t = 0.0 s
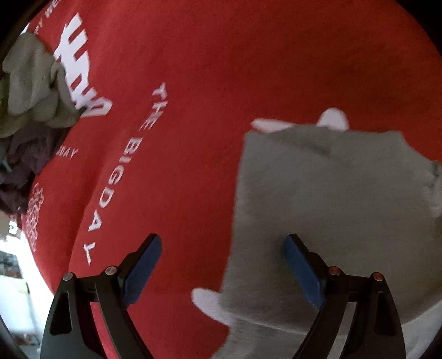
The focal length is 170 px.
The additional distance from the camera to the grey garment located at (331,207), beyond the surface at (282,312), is 1.0 inches.
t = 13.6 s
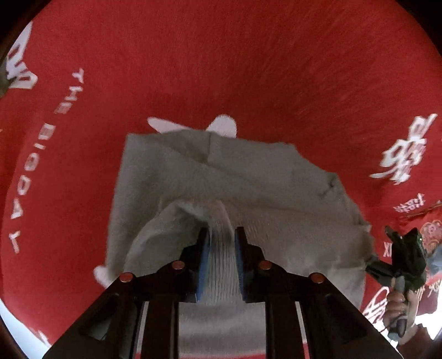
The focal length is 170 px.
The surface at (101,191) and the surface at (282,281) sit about 6.9 inches from each other.
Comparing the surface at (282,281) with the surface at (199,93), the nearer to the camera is the surface at (282,281).
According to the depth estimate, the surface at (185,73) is 4.8 inches from the camera.
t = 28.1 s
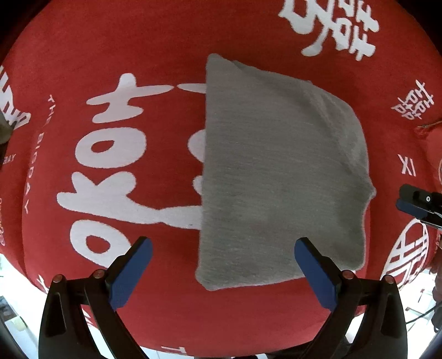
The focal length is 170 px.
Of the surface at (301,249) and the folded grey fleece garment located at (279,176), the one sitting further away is the folded grey fleece garment located at (279,176).
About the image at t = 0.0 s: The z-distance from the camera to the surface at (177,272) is 5.2 inches.
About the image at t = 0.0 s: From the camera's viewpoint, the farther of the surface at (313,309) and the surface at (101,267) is the surface at (101,267).
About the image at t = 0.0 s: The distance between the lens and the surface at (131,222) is 6.5 inches.
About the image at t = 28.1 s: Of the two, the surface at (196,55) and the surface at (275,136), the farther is the surface at (196,55).
